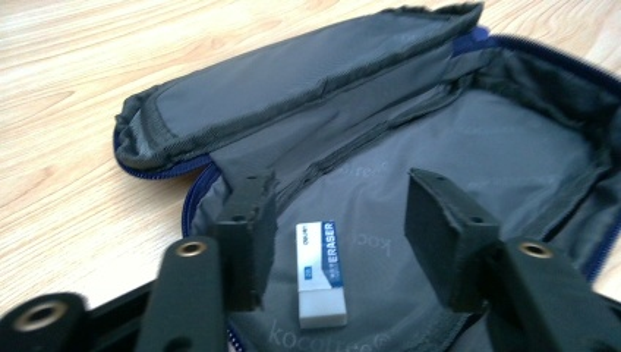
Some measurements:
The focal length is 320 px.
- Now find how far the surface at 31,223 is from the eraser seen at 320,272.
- 0.151 meters
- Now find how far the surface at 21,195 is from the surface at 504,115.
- 0.280 meters
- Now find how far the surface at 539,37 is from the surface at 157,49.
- 0.307 meters
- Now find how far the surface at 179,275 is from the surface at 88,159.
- 0.164 meters
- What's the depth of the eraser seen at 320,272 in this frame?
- 0.125 meters
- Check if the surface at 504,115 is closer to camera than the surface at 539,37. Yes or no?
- Yes
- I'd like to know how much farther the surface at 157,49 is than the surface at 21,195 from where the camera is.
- 0.075 meters
